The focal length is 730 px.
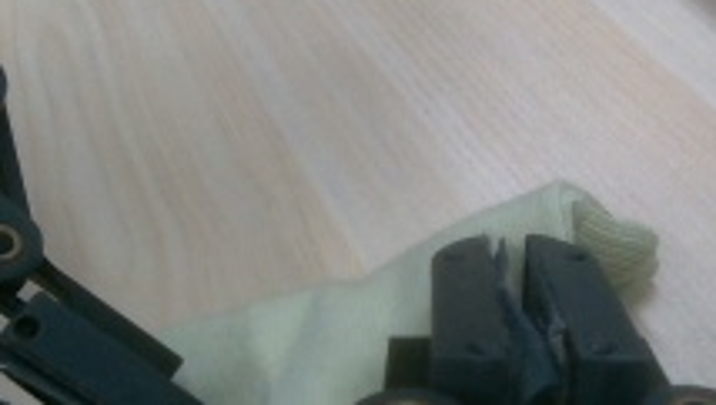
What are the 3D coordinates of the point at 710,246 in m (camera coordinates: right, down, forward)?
(0.068, 0.008, 0.133)

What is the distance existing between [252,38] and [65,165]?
0.058 meters

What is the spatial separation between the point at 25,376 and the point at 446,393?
0.062 meters

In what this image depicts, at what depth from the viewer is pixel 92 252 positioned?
17.6cm

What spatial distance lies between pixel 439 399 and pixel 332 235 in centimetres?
9.5

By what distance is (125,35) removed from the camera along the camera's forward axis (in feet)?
0.717

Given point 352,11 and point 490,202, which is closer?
point 490,202

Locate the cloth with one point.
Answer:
(286, 349)

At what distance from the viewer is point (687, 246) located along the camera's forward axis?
0.134 m

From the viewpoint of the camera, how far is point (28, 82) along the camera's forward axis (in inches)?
8.59

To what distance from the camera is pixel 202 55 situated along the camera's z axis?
0.205m

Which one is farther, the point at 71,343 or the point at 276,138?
the point at 276,138

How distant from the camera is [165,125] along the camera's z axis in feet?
0.633

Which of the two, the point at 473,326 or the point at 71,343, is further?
the point at 71,343

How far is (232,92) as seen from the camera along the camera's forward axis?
194 mm

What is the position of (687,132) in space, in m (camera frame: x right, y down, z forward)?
(0.070, -0.015, 0.149)

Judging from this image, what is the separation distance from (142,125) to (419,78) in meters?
0.073

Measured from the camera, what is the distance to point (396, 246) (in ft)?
0.504
